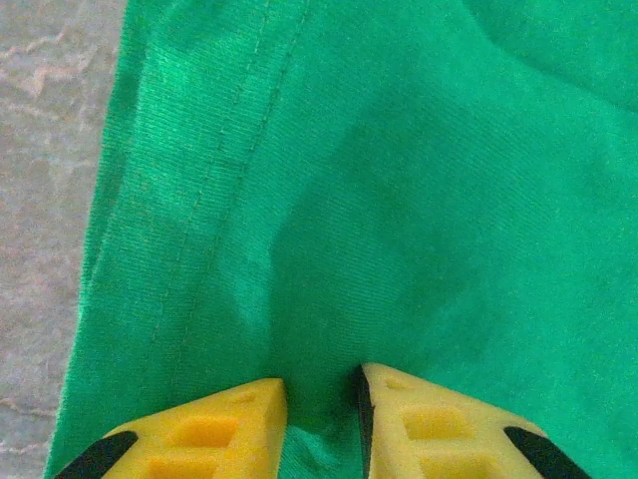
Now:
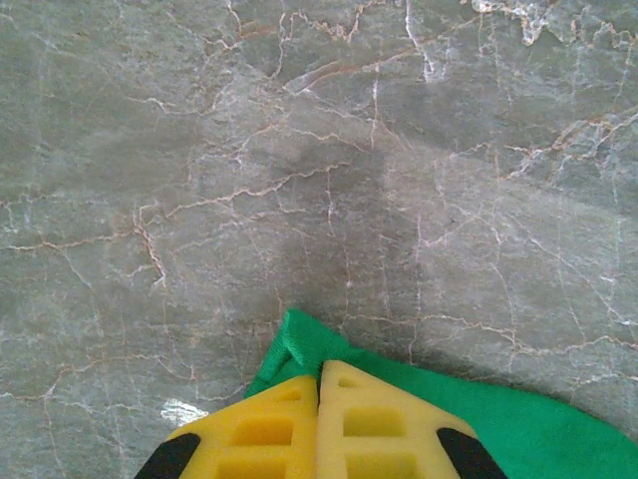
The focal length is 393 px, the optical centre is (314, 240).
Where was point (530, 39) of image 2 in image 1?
out of view
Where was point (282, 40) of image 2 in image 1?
out of view
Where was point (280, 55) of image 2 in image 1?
out of view
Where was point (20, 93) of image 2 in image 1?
out of view
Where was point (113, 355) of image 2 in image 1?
out of view
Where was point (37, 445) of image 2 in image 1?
out of view
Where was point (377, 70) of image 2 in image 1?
out of view
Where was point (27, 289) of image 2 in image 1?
out of view
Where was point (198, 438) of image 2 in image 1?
on the gripper
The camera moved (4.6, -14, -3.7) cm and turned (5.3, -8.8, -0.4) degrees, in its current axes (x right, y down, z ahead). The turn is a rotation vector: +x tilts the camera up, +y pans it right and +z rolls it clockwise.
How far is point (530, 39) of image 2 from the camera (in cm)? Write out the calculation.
Match in image 1: out of view, so can't triangulate
Depth ≈ 9.4 cm
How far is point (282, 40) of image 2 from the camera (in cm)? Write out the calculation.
Match in image 1: out of view, so can't triangulate
Depth ≈ 9.6 cm
